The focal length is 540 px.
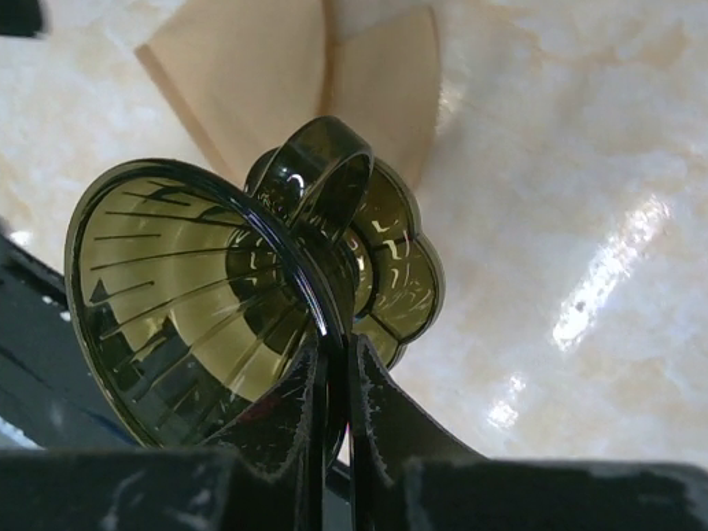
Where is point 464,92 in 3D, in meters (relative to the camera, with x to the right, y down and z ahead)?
(0.053, -0.083, 0.259)

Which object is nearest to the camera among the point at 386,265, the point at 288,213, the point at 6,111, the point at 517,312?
the point at 288,213

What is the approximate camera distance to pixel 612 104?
24.2 centimetres

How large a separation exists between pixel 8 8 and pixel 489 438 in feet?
0.93

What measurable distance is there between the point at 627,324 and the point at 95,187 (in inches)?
9.56

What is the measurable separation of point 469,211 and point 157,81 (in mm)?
187

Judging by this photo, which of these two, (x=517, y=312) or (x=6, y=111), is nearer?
(x=517, y=312)

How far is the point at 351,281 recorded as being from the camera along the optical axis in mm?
174

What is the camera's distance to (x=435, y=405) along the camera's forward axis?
0.998ft

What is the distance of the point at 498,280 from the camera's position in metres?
0.28

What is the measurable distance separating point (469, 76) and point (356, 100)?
0.06m

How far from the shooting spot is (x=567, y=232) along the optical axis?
261 mm

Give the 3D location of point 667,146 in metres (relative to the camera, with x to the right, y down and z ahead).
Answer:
(0.141, -0.054, 0.240)

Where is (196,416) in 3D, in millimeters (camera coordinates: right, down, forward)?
(-53, 51, 180)

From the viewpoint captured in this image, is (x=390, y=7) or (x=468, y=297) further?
(x=468, y=297)

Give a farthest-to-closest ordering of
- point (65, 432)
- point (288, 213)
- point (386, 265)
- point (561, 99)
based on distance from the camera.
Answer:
point (65, 432) → point (561, 99) → point (386, 265) → point (288, 213)

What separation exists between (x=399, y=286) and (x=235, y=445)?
4.58 inches

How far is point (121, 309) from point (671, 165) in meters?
0.24

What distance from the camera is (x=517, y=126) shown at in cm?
25.6

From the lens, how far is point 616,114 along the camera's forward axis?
0.24m

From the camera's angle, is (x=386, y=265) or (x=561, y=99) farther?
(x=561, y=99)

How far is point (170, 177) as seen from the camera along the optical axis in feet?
0.46

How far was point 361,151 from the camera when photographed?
0.14 meters
